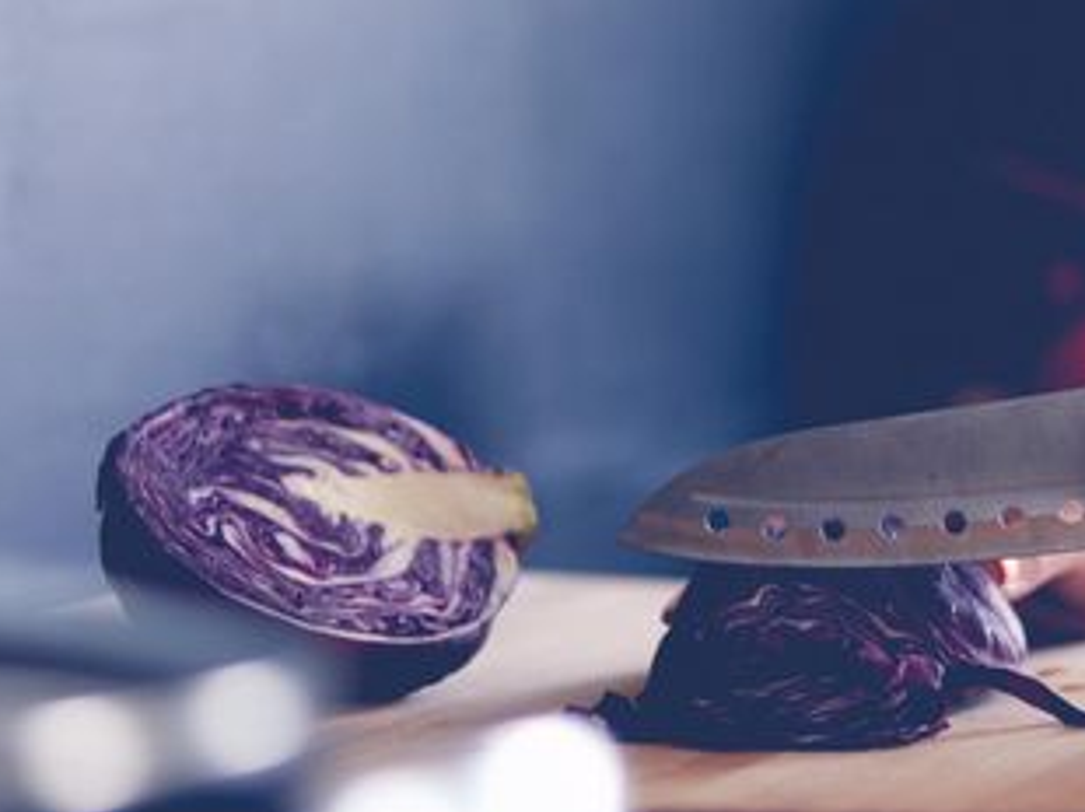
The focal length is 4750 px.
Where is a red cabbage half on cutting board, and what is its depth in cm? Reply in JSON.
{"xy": [831, 659], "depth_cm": 132.8}
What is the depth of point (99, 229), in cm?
156.8
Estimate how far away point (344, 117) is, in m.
1.701
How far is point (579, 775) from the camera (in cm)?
130.6
